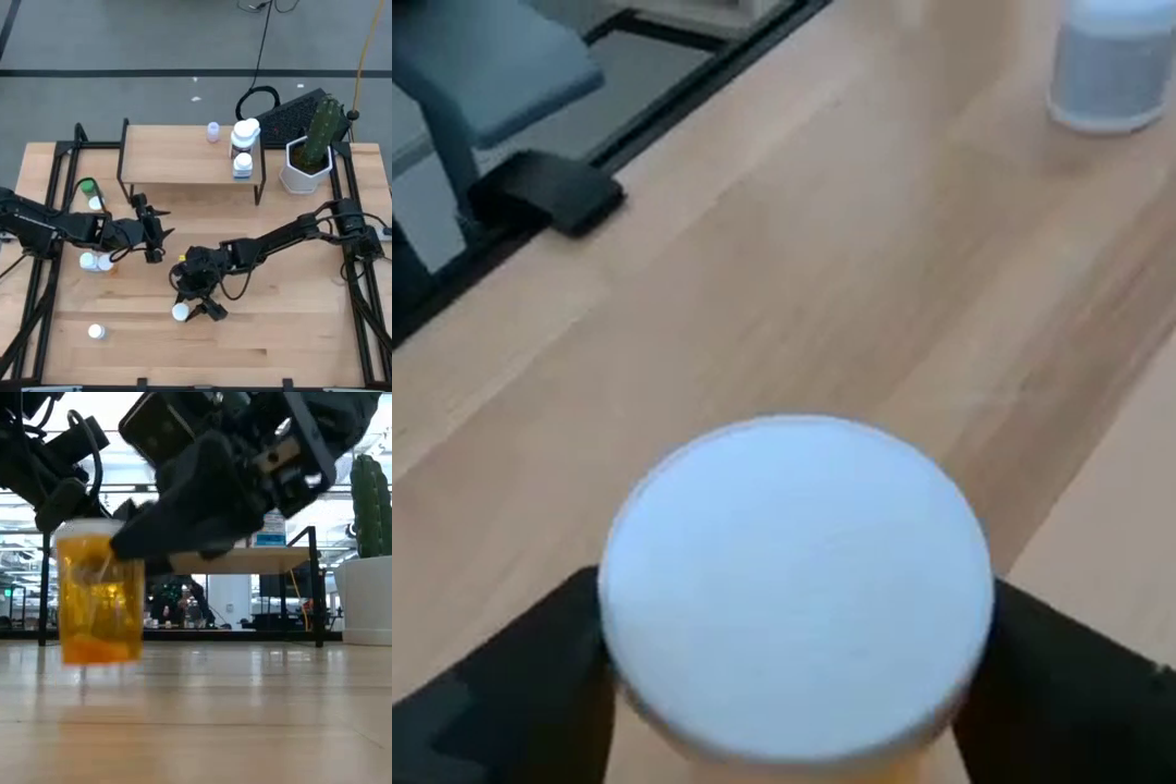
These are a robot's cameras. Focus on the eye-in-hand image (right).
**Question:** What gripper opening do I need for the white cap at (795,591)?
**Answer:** My estimate is 4.2 centimeters.

